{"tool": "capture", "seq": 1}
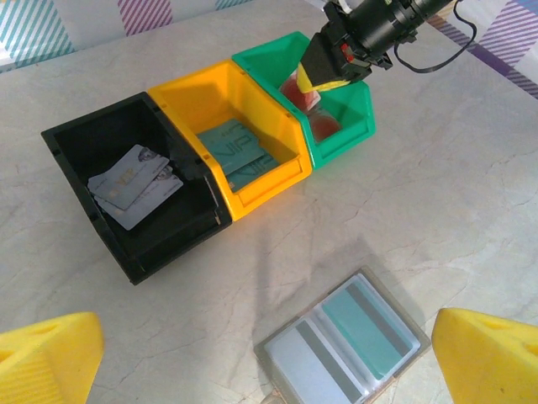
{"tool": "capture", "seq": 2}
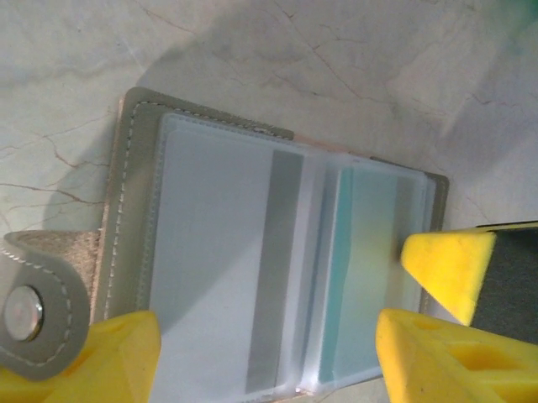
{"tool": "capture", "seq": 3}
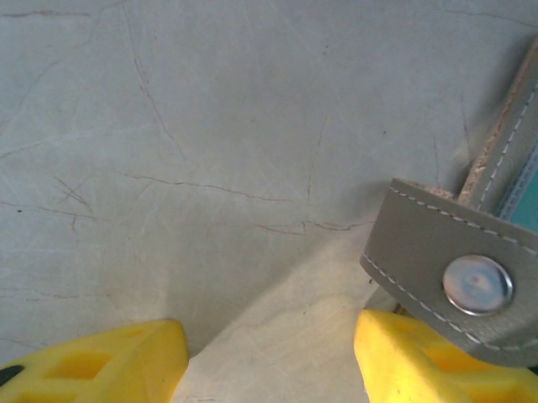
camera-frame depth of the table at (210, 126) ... 2.9 inches
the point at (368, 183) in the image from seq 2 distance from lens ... 5.3 inches
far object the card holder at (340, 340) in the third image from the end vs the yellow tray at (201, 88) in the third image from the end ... the yellow tray
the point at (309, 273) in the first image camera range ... 14.7 inches
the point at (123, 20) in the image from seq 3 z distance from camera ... 2.7 inches
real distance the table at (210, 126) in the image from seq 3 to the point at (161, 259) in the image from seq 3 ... 1.4 inches
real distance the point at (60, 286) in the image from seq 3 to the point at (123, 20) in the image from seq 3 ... 2.6 inches
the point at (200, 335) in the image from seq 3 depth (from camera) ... 3.5 inches
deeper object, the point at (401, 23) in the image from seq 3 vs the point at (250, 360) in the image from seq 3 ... the point at (250, 360) in the image from seq 3
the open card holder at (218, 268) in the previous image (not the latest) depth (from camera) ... 4.1 inches
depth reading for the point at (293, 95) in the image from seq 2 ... 4.9 inches
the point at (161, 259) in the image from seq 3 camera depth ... 3.2 inches
